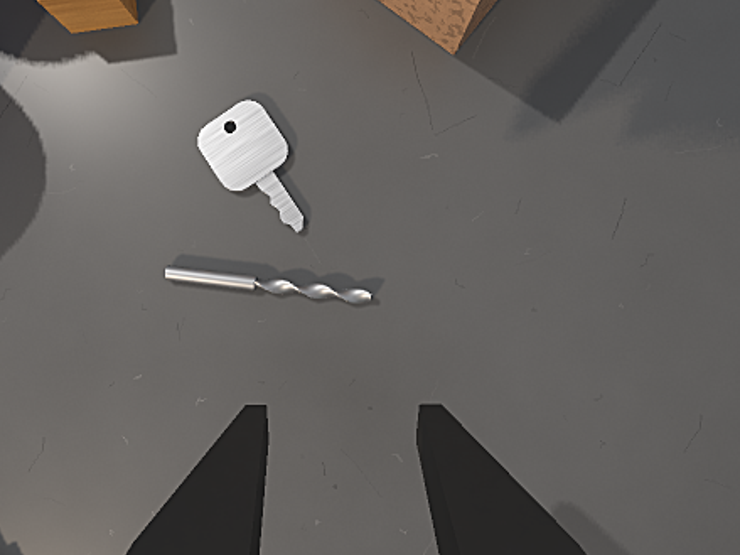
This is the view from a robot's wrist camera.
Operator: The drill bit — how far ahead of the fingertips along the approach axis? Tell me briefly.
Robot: 0.07 m along the approach axis.
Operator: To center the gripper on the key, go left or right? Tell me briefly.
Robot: Left.
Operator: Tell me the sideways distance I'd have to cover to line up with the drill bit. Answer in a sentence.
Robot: I'd say 0.02 m left.
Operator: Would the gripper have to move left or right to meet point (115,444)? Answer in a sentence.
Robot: The answer is left.
